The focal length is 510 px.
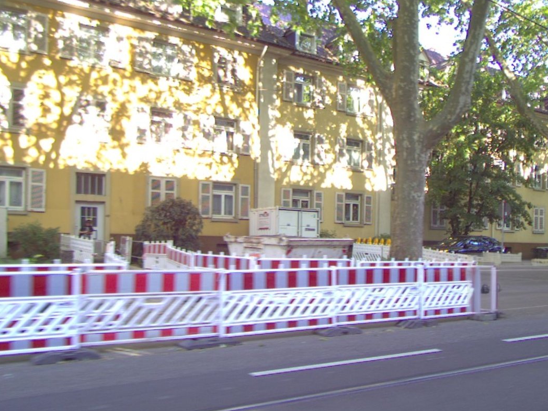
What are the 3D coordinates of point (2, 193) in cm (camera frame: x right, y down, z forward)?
(-1026, -44, 1926)

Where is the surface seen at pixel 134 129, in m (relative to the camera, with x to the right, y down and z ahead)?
(-5.92, -3.07, 21.78)

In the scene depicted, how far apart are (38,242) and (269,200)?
36.9 ft

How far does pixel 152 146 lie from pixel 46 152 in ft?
14.2

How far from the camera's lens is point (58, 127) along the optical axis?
20241mm

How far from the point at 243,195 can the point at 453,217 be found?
1255cm

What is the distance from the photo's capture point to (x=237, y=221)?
24275 mm

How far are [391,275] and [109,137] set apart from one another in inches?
607

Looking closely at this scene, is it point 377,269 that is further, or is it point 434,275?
point 434,275

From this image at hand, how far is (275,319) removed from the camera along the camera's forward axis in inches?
313

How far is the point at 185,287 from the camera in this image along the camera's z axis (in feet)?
23.9

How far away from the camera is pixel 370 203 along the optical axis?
29.4m

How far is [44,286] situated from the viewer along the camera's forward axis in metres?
6.19

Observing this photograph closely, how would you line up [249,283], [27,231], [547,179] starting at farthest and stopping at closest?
[547,179] → [27,231] → [249,283]

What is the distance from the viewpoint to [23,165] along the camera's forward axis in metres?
19.6

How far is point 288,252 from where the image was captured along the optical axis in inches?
426

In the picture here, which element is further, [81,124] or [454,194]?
[454,194]

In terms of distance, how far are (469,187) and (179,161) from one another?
1649 centimetres

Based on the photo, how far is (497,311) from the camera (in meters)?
10.7

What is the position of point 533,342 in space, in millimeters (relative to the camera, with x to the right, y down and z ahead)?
(3779, 1915, 7495)

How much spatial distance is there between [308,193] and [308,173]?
1.00 meters

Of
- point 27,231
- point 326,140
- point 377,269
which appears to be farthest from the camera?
point 326,140

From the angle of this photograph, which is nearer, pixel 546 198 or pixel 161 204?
pixel 161 204
